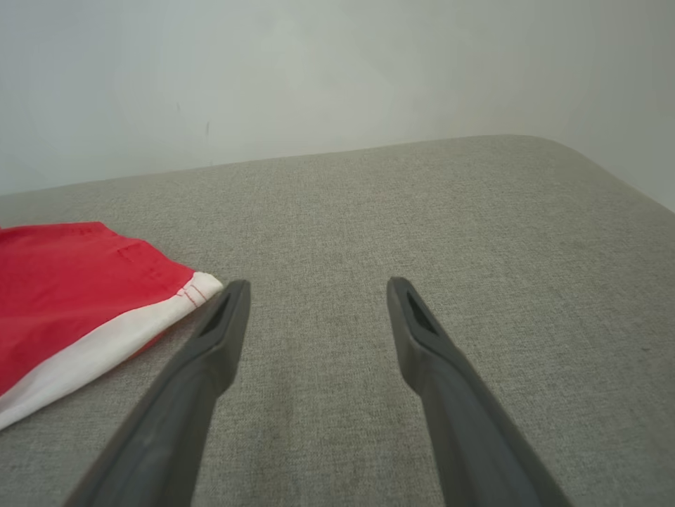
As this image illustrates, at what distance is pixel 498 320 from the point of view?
18.6 cm

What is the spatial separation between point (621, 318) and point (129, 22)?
1.879 ft

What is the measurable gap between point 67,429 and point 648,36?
29.49 inches

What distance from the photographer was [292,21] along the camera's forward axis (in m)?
0.432

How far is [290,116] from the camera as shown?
0.505 metres

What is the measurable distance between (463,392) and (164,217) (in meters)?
0.275

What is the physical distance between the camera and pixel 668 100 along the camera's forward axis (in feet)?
1.736

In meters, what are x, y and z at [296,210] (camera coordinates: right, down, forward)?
(-0.033, -0.035, 0.276)

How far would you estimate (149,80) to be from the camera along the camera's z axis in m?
0.458

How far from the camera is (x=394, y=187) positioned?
298 millimetres

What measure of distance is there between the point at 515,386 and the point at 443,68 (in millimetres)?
458

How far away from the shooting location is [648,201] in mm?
269

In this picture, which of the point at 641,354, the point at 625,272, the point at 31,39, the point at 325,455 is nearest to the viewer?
the point at 325,455

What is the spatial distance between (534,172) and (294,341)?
0.266 meters

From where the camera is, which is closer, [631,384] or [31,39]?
[631,384]

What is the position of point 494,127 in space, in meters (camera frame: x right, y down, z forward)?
(0.245, -0.197, 0.540)

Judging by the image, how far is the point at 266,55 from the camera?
453mm

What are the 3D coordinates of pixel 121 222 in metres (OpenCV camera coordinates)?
(-0.178, -0.025, 0.280)

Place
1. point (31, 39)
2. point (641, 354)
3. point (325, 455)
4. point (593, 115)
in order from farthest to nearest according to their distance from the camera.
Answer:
point (593, 115)
point (31, 39)
point (641, 354)
point (325, 455)

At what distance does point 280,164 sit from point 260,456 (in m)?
0.285

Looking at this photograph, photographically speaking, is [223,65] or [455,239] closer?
[455,239]

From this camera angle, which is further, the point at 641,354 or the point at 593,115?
the point at 593,115

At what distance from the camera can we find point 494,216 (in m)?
0.257
